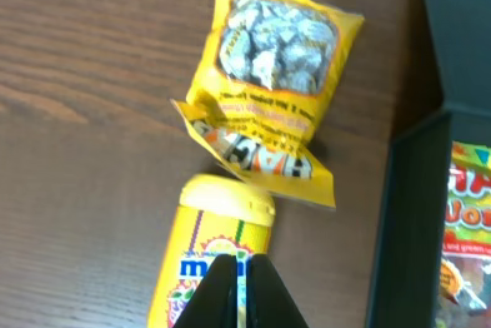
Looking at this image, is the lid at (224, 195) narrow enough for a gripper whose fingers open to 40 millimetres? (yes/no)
Yes
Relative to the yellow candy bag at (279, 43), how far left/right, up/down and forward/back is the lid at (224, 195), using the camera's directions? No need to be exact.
Left by 34 millimetres, then down by 93 millimetres, then back by 46 millimetres
